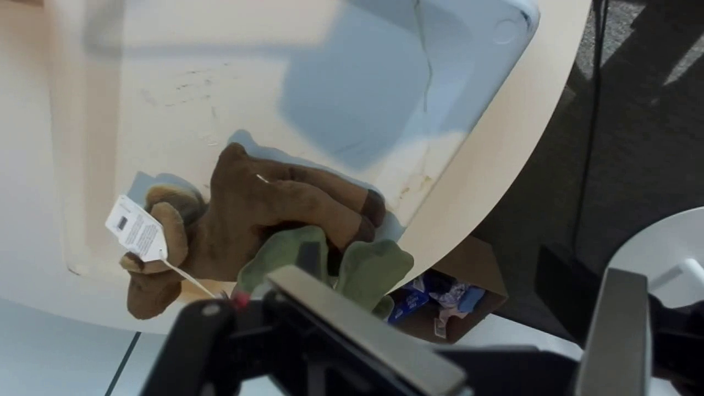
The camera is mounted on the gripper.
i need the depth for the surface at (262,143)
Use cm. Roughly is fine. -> 29 centimetres
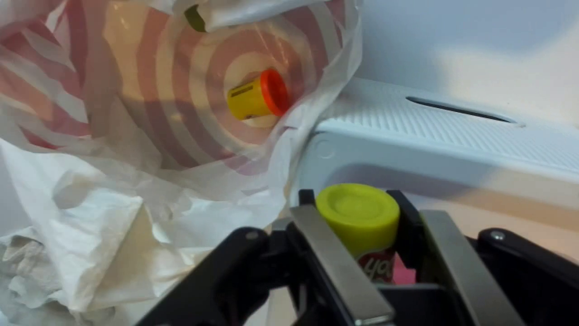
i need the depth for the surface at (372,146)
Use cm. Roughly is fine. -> 23 centimetres
